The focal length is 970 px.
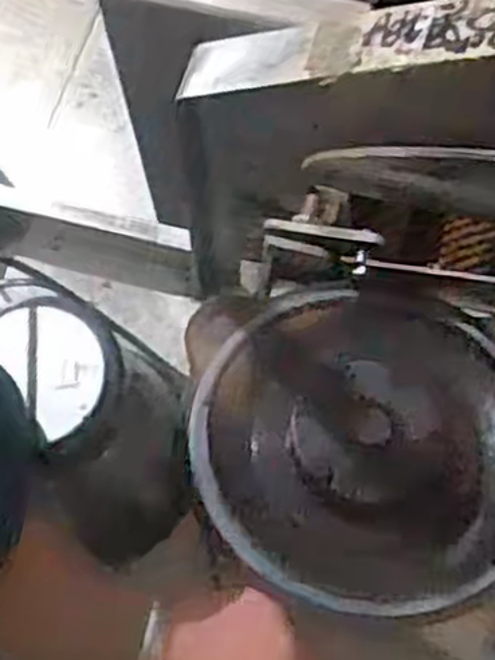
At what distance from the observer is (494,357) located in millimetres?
504

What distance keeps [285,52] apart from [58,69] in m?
1.245

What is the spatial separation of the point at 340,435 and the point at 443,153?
0.171 m

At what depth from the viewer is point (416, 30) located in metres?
0.337

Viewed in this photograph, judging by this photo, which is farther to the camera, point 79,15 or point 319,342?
point 79,15

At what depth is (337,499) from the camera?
0.460 metres

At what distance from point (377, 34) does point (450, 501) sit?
0.222 m

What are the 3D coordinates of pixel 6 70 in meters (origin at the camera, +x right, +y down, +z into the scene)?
(-0.388, -0.415, 1.512)

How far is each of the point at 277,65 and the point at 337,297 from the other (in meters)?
0.194

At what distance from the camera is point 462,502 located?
0.455m

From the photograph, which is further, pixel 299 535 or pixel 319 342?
pixel 319 342

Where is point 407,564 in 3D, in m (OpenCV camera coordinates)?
(0.070, 0.102, 0.440)

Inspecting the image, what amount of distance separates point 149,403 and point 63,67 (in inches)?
46.68

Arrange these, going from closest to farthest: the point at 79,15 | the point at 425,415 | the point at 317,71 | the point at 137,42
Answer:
1. the point at 317,71
2. the point at 425,415
3. the point at 137,42
4. the point at 79,15

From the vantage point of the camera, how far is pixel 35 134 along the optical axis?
4.807 ft

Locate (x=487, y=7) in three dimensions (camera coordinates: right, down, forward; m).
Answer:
(0.084, -0.113, 0.328)

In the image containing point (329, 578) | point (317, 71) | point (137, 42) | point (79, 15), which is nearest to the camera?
point (317, 71)

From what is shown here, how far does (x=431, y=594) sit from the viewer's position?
0.434 meters

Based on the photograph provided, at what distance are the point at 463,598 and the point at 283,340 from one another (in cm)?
15.3

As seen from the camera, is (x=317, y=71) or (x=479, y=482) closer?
(x=317, y=71)

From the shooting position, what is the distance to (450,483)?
0.460m

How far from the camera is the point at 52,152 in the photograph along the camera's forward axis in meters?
1.465

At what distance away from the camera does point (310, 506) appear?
0.457 metres
